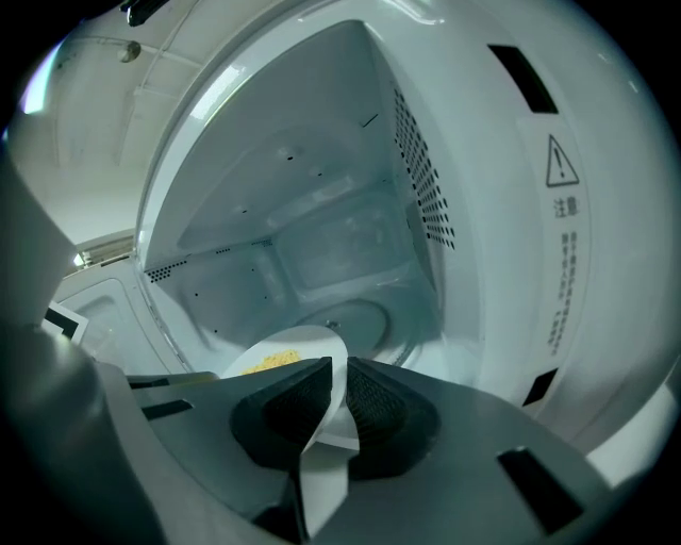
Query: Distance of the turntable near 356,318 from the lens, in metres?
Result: Its depth is about 0.228 metres.
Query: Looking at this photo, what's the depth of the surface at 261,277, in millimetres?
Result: Roughly 334 millimetres.
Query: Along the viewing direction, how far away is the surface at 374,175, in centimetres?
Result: Looks like 20.2 centimetres.
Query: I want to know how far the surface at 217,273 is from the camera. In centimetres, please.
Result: About 23.8 centimetres from the camera.
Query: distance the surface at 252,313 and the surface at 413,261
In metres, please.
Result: Roughly 0.325 metres in a straight line.
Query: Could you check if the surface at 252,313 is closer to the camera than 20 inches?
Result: Yes.
